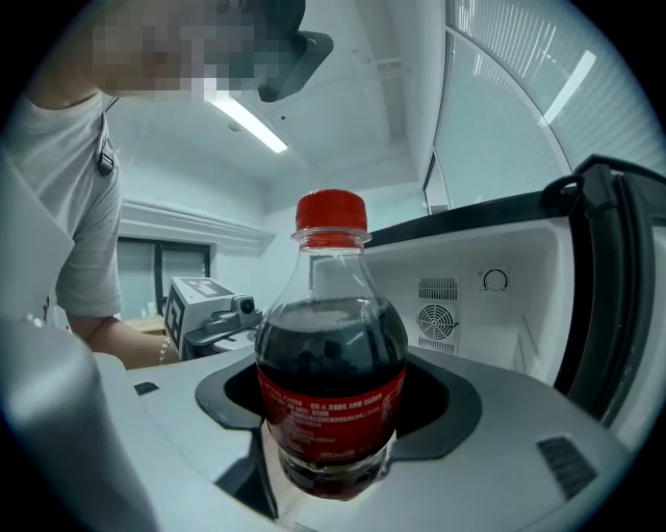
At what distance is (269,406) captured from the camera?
0.208 feet

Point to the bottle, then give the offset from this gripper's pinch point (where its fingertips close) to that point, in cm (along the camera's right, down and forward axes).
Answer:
[331, 384], offset (0.6, -0.4, -5.0)

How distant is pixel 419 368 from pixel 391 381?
0.016m

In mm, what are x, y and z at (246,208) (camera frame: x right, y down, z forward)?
(-1658, -1106, 2644)

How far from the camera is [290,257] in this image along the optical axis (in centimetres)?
275.8

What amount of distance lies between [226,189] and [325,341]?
124.45 inches

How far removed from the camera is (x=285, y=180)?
2898 millimetres

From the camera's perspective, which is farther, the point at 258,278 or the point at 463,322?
the point at 258,278

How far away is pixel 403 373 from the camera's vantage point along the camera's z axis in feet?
0.226

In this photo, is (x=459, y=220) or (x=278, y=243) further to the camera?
(x=278, y=243)

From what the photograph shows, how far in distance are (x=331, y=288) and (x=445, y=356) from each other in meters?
0.074

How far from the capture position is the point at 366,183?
2.237 meters

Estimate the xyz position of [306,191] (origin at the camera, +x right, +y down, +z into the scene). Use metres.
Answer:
(-0.502, -1.375, 2.689)

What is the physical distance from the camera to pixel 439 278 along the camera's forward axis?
31.2 centimetres

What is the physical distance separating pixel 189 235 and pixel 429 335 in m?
2.918

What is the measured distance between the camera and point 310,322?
0.066 m

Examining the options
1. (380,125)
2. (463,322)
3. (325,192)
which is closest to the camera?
(325,192)

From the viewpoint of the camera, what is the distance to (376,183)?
2.175 metres
